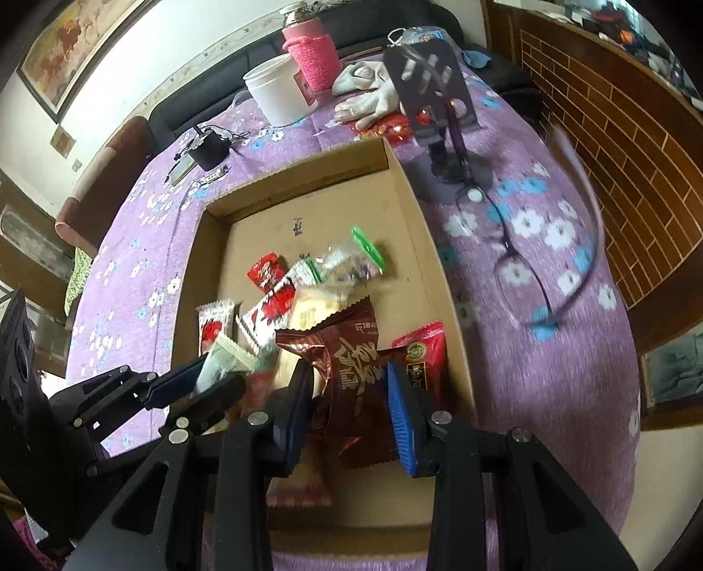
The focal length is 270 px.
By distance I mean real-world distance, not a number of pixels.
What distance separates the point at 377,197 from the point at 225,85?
147.4 centimetres

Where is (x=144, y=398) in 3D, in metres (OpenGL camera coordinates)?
(-0.121, -0.061, -0.117)

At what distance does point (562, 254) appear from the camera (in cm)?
14.3

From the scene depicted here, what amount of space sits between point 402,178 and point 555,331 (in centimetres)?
15.5

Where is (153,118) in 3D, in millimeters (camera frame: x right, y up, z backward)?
(-1244, 1121, -1086)

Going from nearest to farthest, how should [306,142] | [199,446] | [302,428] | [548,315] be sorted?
1. [199,446]
2. [302,428]
3. [548,315]
4. [306,142]

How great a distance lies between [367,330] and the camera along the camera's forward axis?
124 millimetres

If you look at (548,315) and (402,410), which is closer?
(402,410)

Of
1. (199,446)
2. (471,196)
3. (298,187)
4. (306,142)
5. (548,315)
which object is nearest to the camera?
(199,446)

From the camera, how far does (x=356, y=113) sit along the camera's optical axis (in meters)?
0.29

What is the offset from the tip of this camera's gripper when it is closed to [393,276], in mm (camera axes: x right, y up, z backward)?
(31, 50, -62)

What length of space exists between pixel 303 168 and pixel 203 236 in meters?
0.12

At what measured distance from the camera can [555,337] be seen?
5.24 inches

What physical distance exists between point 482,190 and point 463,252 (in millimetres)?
65

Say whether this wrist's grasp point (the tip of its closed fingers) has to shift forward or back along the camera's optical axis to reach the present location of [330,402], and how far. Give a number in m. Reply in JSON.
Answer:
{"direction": "back", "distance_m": 0.026}

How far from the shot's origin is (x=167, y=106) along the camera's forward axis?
1057 millimetres

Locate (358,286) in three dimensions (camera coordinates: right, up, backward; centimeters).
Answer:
(0.6, 0.6, -19.1)

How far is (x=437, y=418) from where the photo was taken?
0.08m

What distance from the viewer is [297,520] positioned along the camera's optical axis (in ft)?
0.45

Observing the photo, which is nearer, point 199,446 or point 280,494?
point 199,446

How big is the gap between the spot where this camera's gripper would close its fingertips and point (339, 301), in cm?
4.9

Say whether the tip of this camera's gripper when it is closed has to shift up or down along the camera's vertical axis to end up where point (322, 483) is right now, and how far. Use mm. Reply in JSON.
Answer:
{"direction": "down", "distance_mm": 78}

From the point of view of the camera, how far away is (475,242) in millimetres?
184

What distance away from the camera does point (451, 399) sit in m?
0.14

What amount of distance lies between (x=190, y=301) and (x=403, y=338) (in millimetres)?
189

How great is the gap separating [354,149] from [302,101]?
0.667 ft
